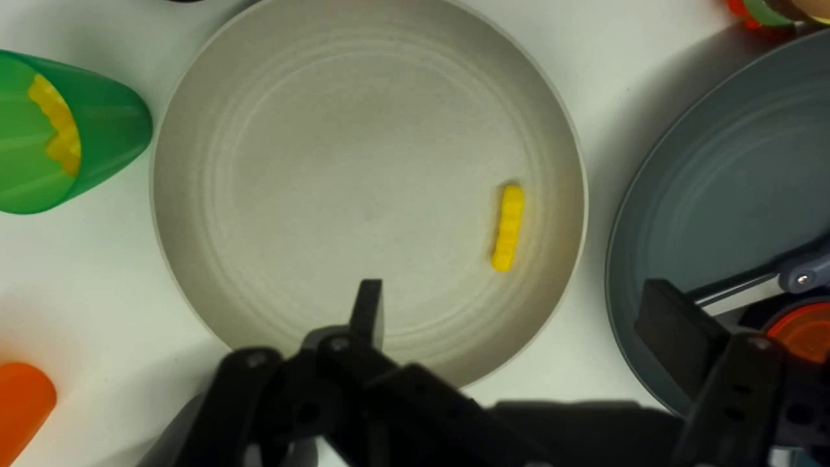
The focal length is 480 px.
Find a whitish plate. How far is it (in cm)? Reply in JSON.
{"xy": [363, 149], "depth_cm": 29.1}
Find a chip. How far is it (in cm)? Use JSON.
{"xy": [509, 227], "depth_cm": 28.9}
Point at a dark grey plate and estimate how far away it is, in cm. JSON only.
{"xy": [726, 163], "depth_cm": 27.6}
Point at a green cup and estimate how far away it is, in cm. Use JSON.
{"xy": [113, 130], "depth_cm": 25.8}
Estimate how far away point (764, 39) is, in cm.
26.3
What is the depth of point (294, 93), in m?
0.282
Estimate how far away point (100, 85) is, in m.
0.260
